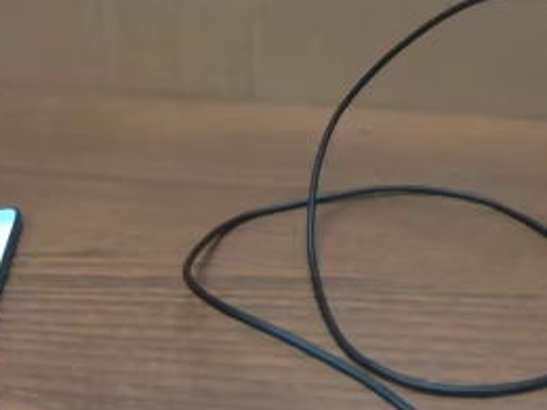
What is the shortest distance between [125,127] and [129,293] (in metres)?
0.234

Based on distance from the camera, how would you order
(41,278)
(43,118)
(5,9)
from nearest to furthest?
(41,278)
(43,118)
(5,9)

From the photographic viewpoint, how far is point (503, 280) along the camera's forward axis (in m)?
0.398

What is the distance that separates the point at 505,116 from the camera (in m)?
0.593

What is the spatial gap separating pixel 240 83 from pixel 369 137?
0.481 feet

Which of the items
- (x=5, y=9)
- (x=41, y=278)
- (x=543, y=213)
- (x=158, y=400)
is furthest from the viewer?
(x=5, y=9)

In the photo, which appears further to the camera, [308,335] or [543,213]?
[543,213]

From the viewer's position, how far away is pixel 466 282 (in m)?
0.398

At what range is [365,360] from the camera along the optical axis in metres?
0.348

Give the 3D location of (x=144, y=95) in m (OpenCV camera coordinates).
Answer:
(-0.123, -0.107, 0.666)

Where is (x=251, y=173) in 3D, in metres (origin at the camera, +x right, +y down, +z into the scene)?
(-0.016, -0.025, 0.523)

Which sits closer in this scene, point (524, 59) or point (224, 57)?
point (524, 59)

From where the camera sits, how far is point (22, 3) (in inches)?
25.93

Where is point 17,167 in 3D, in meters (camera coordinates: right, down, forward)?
(-0.197, -0.031, 0.549)

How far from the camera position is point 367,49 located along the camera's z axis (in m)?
0.600

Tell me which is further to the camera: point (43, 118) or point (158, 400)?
point (43, 118)

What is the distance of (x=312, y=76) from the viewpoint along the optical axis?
0.625 metres

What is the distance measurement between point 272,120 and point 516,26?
0.228m

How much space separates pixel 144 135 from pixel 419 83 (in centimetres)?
24.8

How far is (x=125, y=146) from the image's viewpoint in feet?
1.874

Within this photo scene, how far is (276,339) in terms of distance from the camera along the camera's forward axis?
14.52 inches

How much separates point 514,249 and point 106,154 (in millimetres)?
324

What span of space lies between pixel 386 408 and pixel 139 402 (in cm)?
11.5
